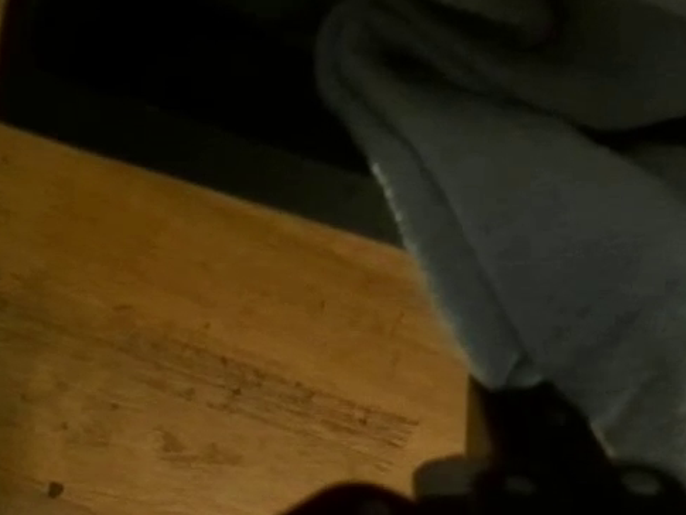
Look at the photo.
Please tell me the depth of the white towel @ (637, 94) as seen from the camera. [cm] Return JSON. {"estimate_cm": 17.9}
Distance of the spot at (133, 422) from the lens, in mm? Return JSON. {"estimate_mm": 336}
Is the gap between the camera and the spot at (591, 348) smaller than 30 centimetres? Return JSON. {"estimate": true}
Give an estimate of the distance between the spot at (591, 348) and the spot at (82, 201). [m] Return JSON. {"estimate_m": 0.194}
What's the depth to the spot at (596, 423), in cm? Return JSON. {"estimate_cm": 15.4}
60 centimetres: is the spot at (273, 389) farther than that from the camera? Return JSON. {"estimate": false}
